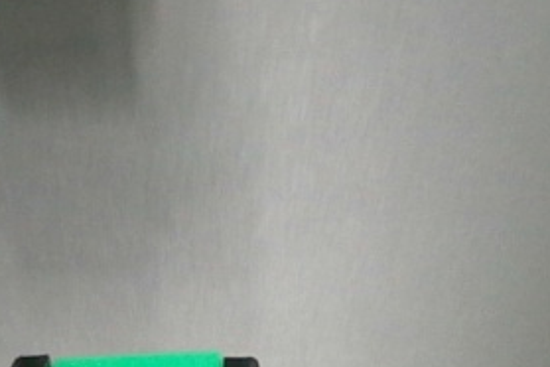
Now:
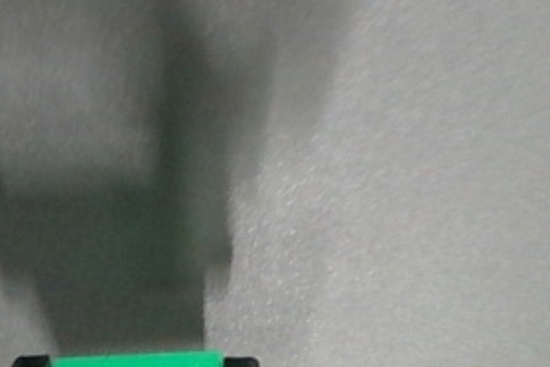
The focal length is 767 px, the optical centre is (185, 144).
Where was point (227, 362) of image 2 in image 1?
on the gripper
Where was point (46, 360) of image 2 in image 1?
on the gripper
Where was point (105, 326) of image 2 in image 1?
out of view
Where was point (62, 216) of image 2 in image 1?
out of view
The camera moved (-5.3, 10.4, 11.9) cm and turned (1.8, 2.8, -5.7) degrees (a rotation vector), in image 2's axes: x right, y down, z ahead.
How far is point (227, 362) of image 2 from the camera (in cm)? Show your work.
In image 1: it moves with the camera, so can't triangulate
Estimated depth ~ 15.7 cm
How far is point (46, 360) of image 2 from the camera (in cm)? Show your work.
In image 1: it moves with the camera, so can't triangulate
Estimated depth ~ 15.4 cm
